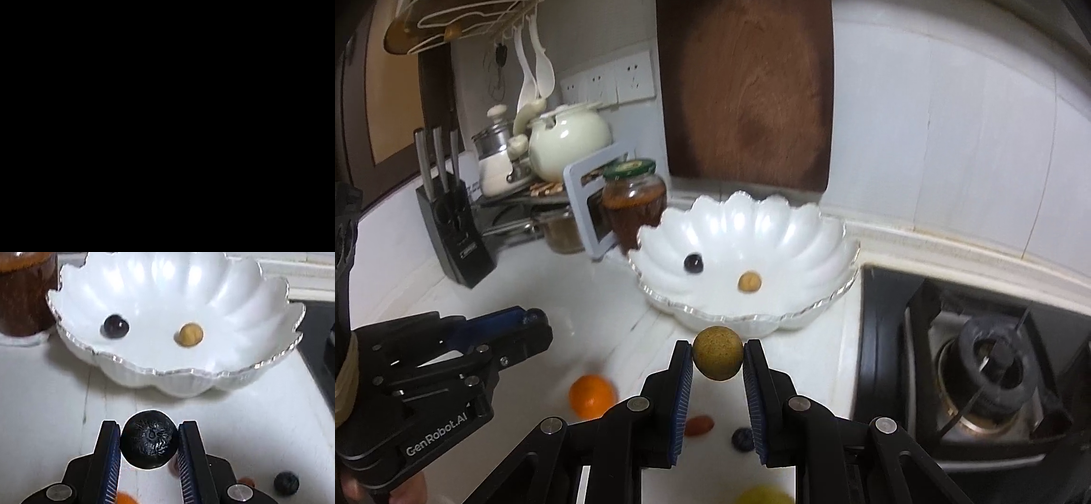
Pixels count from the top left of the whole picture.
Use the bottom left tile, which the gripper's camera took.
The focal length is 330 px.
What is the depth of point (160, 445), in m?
0.117
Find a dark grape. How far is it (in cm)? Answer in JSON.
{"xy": [113, 327], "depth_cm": 37.1}
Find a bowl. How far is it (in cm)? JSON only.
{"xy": [179, 304], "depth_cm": 45.0}
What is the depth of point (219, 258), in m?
0.459
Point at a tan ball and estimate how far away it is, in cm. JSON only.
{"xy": [188, 334], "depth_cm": 36.6}
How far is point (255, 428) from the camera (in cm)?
29.8
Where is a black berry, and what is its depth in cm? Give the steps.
Pixel: (150, 440)
Opposite edges: (127, 462), (170, 418)
Span in the image = √((170 − 127)² + (462 − 418)²) = 62 px
True span ≈ 2.3 cm
Distance = focal length × true span ÷ span in the image = 330 × 2.3 ÷ 62 = 12.2 cm
